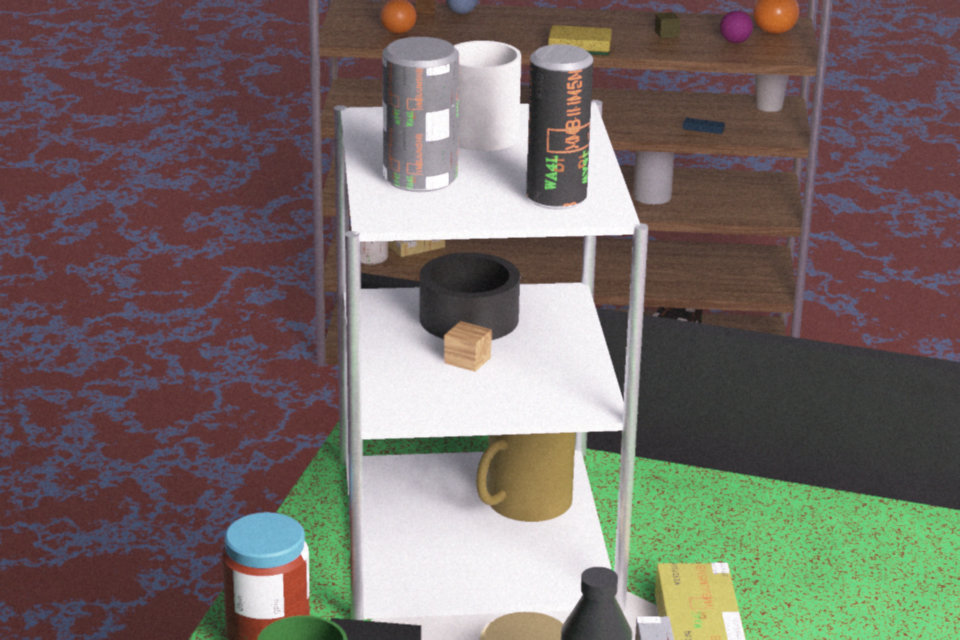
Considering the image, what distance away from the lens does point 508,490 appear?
213.0 centimetres

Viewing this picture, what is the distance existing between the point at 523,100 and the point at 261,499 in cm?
87.5

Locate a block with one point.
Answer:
[467,346]

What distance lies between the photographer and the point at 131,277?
428.8cm

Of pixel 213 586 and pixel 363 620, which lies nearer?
pixel 363 620

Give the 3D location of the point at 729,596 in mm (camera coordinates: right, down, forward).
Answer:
(228, 253, 1985)

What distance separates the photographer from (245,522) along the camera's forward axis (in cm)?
194.3

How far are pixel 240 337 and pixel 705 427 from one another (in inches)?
76.24

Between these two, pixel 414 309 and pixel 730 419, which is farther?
pixel 730 419

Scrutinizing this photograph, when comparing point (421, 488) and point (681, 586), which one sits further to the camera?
point (421, 488)

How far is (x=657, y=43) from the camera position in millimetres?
3739

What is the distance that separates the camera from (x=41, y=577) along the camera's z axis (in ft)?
11.098

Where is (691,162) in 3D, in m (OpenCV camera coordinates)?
(0.470, -0.350, 4.825)

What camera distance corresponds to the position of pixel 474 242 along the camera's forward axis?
406.9 cm

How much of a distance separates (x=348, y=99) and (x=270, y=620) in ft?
6.793

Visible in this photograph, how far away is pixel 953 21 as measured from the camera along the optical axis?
5.647m

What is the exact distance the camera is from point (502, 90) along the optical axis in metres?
1.952

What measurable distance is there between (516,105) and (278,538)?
17.54 inches

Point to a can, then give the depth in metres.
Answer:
(420,114), 1.855 metres
